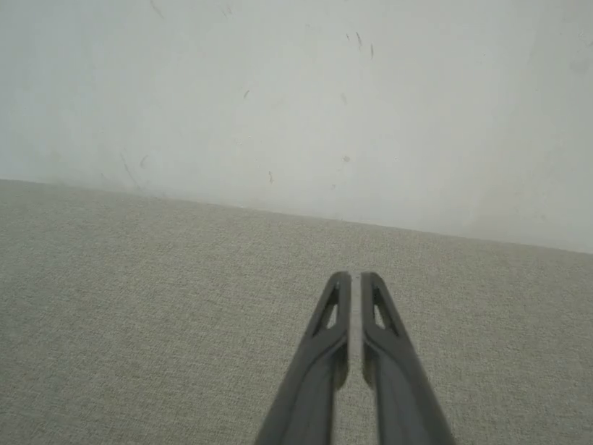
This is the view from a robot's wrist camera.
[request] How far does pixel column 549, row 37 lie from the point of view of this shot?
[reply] 38.8 centimeters
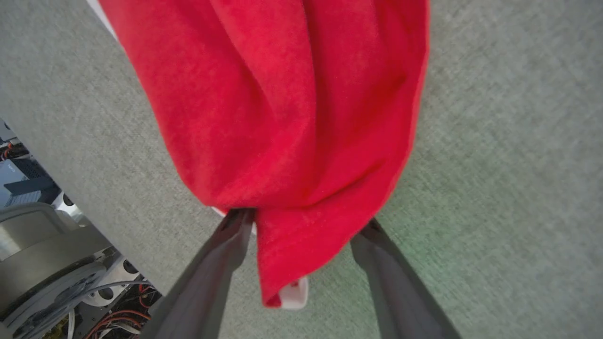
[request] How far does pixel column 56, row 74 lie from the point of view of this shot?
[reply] 10.3 centimeters
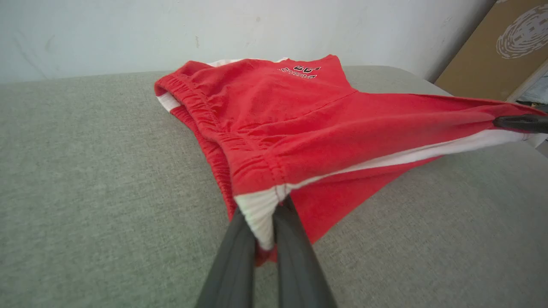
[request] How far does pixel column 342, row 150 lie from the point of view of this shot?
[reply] 15.8 centimeters
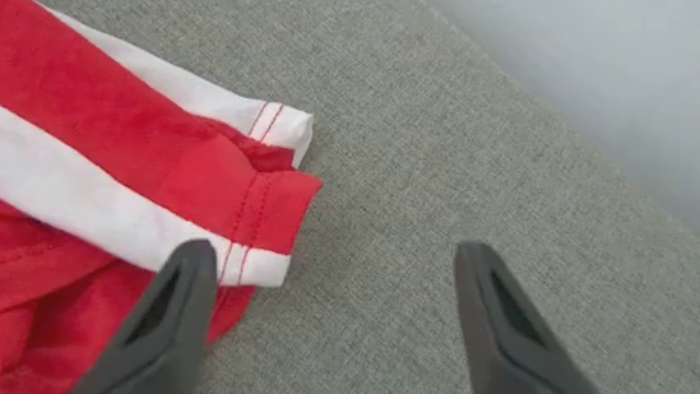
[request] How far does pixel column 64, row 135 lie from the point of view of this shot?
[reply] 20.0 centimeters
